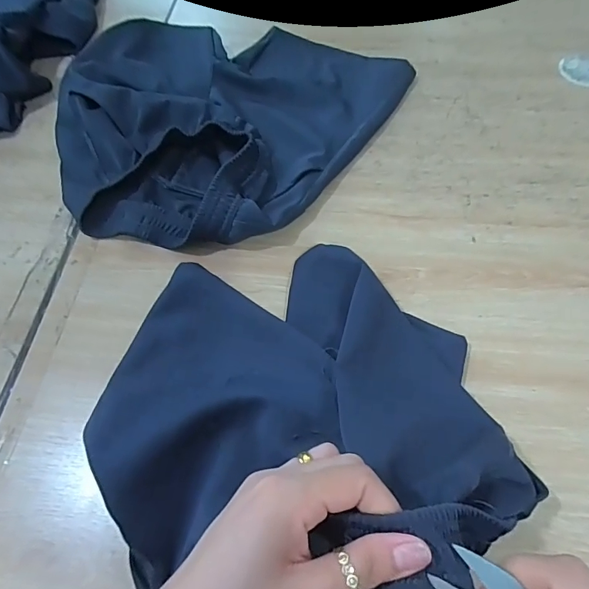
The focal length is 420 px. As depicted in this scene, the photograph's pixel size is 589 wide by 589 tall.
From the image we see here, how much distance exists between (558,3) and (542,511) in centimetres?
71.7

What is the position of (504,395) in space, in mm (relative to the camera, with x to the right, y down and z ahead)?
(178, 86, 359)

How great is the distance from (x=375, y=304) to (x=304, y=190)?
15.5 cm

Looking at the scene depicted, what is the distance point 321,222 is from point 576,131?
33.6cm

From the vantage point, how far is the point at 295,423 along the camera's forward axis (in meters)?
0.309

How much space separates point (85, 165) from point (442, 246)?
412 millimetres

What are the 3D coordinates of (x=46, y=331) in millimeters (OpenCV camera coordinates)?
(-240, 36, 408)

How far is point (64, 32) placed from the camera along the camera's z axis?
1.973 ft

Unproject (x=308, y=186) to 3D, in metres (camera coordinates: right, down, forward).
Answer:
(0.015, -0.115, 0.451)

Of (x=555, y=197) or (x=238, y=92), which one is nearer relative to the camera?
(x=555, y=197)

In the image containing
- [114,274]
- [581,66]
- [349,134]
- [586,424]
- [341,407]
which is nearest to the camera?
[341,407]

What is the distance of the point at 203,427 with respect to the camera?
32.0 centimetres

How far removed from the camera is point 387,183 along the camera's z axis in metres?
0.480

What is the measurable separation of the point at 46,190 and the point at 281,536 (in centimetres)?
49.0

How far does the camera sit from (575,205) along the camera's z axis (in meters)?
0.454

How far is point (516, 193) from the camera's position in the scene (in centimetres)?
46.6

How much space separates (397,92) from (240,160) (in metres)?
0.242

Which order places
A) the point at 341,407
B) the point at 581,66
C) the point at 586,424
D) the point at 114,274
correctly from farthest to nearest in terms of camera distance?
the point at 581,66 > the point at 114,274 > the point at 586,424 > the point at 341,407

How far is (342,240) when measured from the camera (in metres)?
0.445

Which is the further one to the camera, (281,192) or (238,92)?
(238,92)

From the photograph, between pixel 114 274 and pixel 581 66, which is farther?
pixel 581 66

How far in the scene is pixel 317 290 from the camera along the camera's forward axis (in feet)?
1.288

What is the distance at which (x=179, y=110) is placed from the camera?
0.500 m
